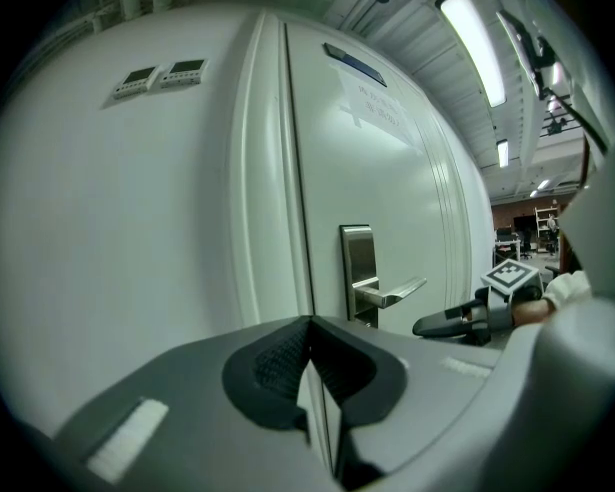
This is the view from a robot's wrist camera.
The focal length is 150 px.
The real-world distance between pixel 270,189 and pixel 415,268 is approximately 390 mm.
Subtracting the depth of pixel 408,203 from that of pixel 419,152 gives 68 mm.
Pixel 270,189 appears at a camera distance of 198 mm.
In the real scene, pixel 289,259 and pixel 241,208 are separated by 92 mm, point to point.
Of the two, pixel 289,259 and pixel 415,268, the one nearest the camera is pixel 289,259.
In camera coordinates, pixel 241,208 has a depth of 172 mm.
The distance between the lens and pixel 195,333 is 156 mm.
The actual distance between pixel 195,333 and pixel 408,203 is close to 506 mm.
